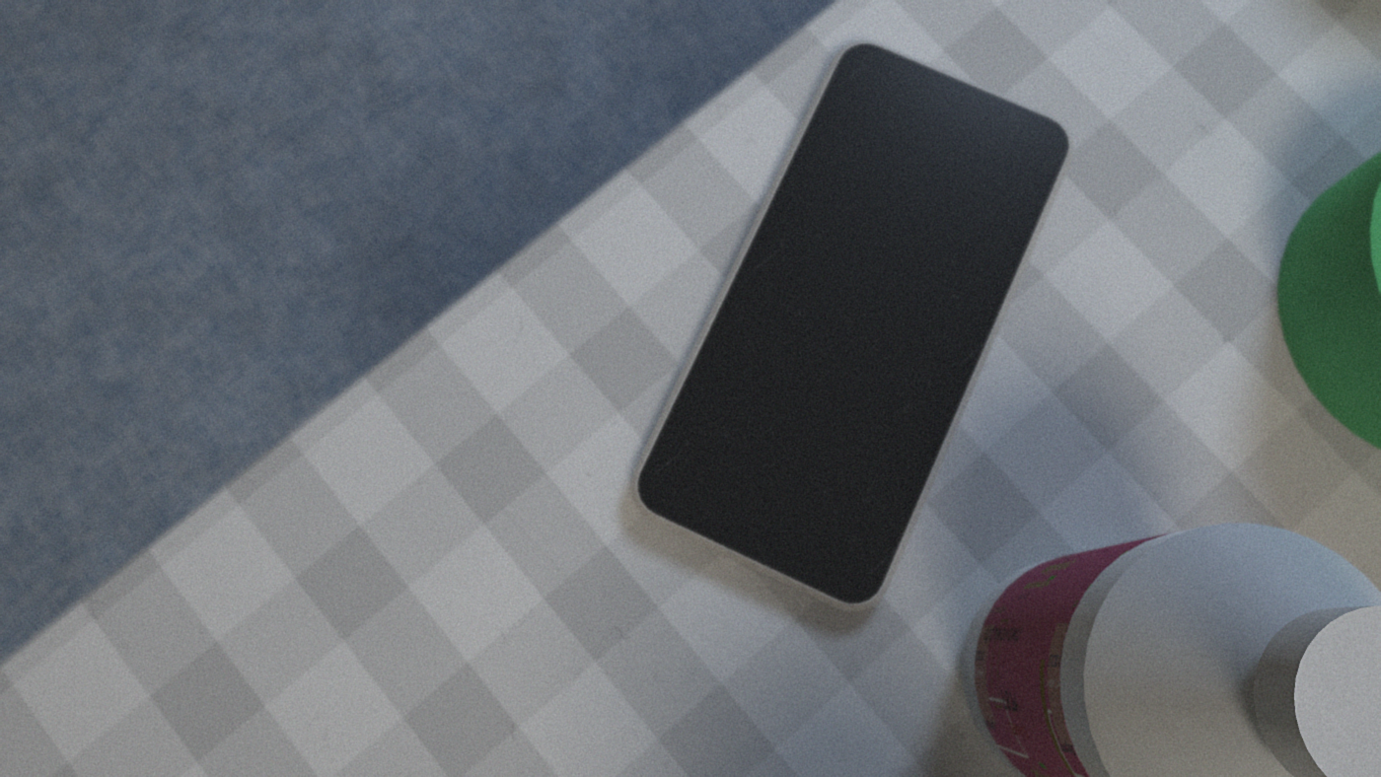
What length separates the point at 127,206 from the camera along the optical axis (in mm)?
1222

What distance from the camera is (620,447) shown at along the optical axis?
331 mm

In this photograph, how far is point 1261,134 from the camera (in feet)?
1.146

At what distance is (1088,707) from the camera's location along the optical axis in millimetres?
216

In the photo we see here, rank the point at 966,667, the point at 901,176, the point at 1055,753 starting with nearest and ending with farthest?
1. the point at 1055,753
2. the point at 966,667
3. the point at 901,176

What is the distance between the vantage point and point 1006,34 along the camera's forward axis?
35.7cm

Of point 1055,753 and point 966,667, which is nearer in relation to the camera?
point 1055,753

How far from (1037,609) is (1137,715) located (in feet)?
0.181

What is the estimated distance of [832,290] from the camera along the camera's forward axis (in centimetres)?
33.1

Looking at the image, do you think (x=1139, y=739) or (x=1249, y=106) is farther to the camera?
(x=1249, y=106)

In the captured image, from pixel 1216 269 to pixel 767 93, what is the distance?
142 millimetres

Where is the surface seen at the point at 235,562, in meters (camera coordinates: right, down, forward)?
(-0.127, 0.049, 0.324)

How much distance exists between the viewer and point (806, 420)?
0.323 metres

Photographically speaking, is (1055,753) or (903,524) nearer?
(1055,753)

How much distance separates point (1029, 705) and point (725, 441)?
109 millimetres

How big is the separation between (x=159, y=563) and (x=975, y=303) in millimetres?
240

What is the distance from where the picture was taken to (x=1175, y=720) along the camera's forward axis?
201mm

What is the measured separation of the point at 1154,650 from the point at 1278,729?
0.030 m

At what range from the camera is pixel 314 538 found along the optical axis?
32.6cm

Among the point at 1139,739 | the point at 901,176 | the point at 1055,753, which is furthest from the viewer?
the point at 901,176

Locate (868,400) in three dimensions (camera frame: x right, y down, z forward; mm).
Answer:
(50, 3, 325)

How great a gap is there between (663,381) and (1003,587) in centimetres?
11.0

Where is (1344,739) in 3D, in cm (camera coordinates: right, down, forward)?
(9.7, 5.2, 17.2)
